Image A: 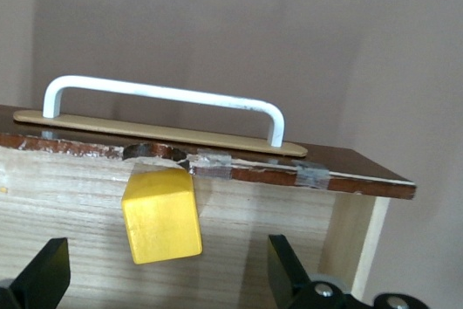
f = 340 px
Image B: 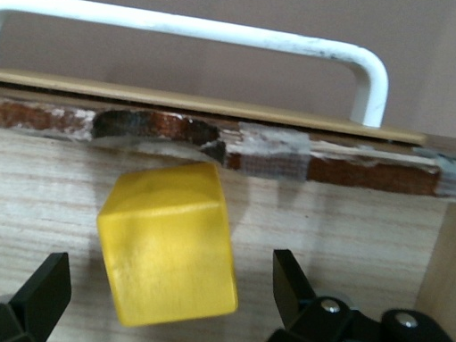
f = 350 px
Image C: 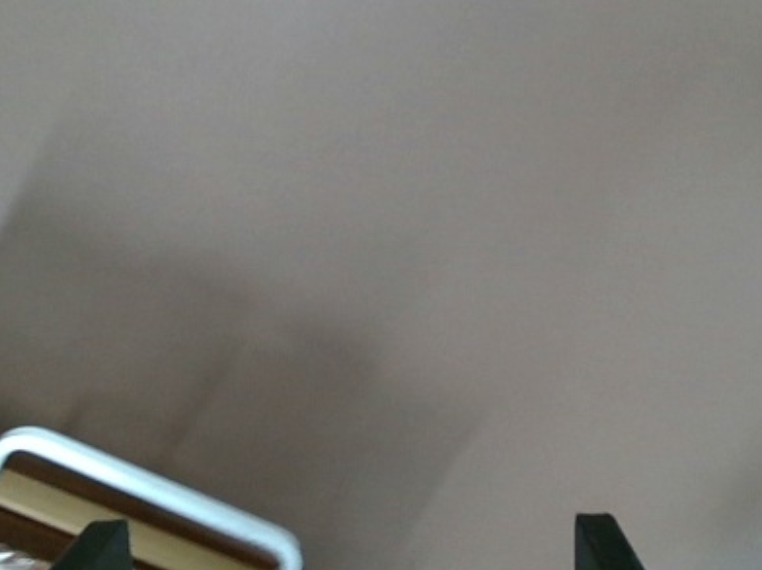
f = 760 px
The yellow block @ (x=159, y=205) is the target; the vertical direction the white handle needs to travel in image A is down.
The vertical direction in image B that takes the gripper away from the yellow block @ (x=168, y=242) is down.
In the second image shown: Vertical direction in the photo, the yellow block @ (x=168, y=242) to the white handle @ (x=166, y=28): up.
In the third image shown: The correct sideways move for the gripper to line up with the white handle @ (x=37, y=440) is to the left.
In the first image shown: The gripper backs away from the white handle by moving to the right.
